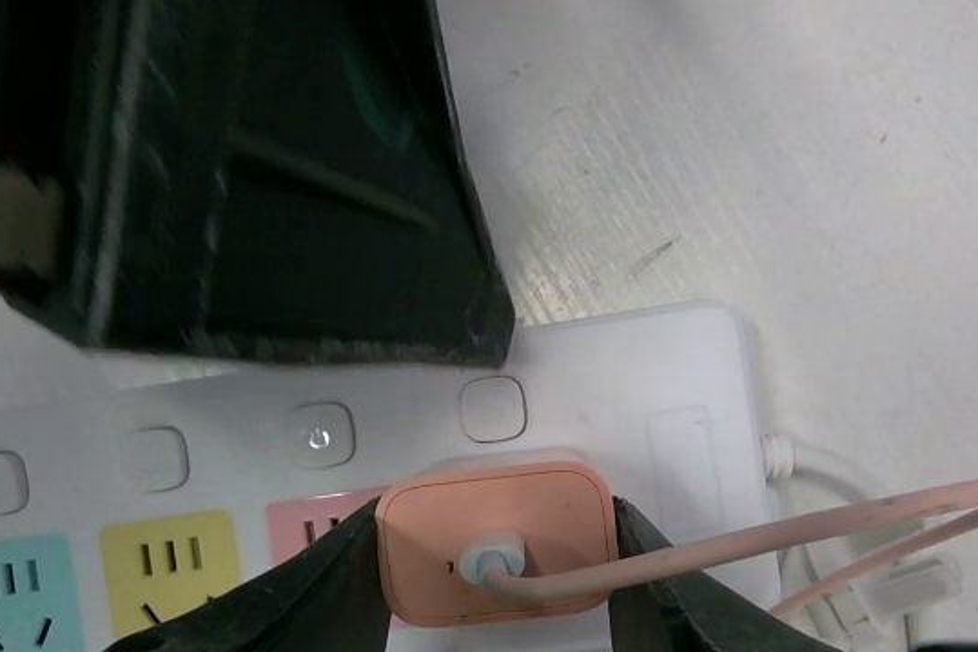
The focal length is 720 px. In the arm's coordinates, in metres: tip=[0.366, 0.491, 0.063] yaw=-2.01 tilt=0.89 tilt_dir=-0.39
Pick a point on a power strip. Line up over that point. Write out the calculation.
Power strip: at (89, 520)
Where the gripper would land: (500, 519)
Error right in the picture ≈ -0.102 m
Error up in the picture ≈ -0.002 m
Picture right, in the arm's axes = (cos(yaw), sin(yaw)) = (cos(-2.01), sin(-2.01)) = (-0.425, -0.905)
Picture up, in the arm's axes = (-sin(yaw), cos(yaw)) = (0.905, -0.425)
Move = error right × picture right + error up × picture up = -0.102 × (-0.425, -0.905) + (-0.002) × (0.905, -0.425) = (0.042, 0.093) m
Goal = tip + move = (0.366, 0.491) + (0.042, 0.093) = (0.408, 0.584) m
Length of the move = √(0.042² + 0.093²) = 0.102 m
Lined up to begin with (within 0.02 m)? 0.102 ≥ 0.02, so no
